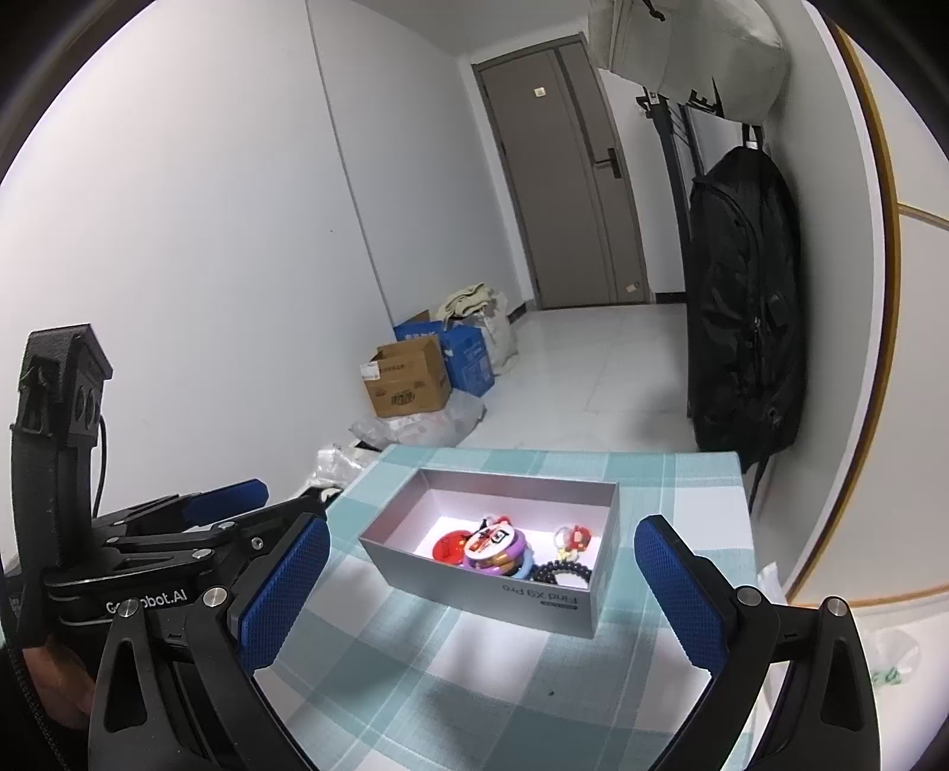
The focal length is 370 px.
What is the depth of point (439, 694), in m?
0.189
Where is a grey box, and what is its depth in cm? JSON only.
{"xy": [433, 504], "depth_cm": 34.9}
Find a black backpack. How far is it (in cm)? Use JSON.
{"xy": [742, 266], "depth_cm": 31.1}
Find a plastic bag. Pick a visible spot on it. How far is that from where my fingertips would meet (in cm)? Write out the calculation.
Where the fingertips would meet: at (487, 511), depth ≈ 12.9 cm
Plastic bag: at (446, 426), depth ≈ 123.1 cm
Forward = object depth − fingertip depth = 123.1 − 12.9 = 110.2 cm
Right of the fingertips ≈ -12.8 cm
Down from the fingertips ≈ 1.7 cm
Total distance = √(forward² + right² + down²) = √(110.2² + (-12.8)² + 1.7²) = 111.0 cm
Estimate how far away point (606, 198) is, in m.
2.007
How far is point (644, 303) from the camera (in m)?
2.277
